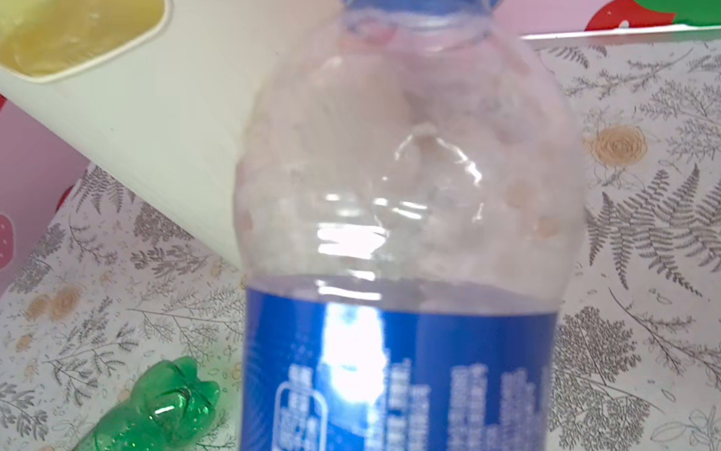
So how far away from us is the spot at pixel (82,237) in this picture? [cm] 57.3
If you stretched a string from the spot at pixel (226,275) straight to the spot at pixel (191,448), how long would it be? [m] 0.147
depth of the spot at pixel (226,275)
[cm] 46.2
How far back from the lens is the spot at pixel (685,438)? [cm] 26.8
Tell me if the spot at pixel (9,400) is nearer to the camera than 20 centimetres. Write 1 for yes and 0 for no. 0
